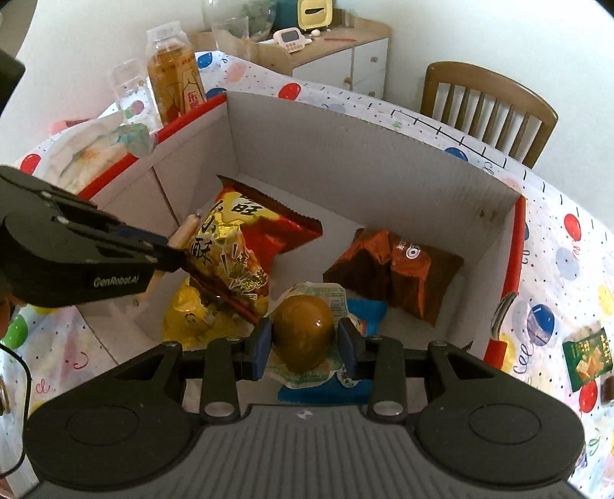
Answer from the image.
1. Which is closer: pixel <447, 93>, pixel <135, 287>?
pixel <135, 287>
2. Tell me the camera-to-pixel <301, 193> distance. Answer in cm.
28.8
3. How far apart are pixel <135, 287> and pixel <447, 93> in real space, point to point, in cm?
91.0
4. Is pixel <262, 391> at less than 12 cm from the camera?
no
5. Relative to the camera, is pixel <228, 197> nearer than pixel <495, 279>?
no
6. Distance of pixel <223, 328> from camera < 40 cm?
yes
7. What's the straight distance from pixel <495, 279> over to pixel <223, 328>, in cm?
18.1
